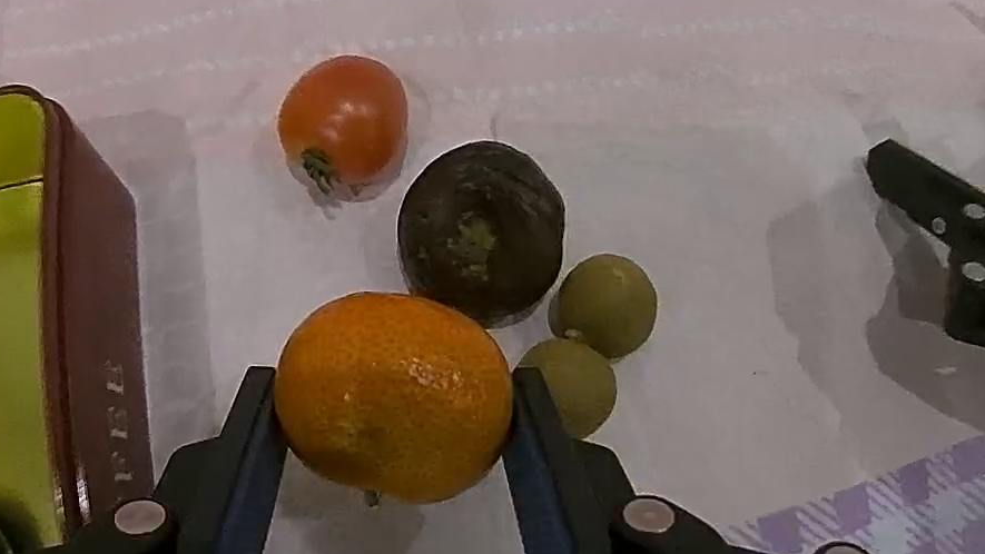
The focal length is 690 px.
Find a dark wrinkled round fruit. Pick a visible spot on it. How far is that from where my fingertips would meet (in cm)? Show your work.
Where the fingertips would meet: pixel (393, 391), depth: about 13.1 cm
Dark wrinkled round fruit: pixel (483, 220), depth: about 14.9 cm
Forward = object depth - fingertip depth = 14.9 - 13.1 = 1.8 cm
Right of the fingertips: about 2.0 cm
Down from the fingertips: about -3.3 cm
Total distance = sqrt(forward^2 + right^2 + down^2) = sqrt(1.8^2 + 2.0^2 + (-3.3)^2) = 4.3 cm
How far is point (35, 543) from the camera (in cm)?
14.3
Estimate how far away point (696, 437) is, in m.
0.15
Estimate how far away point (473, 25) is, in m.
0.20
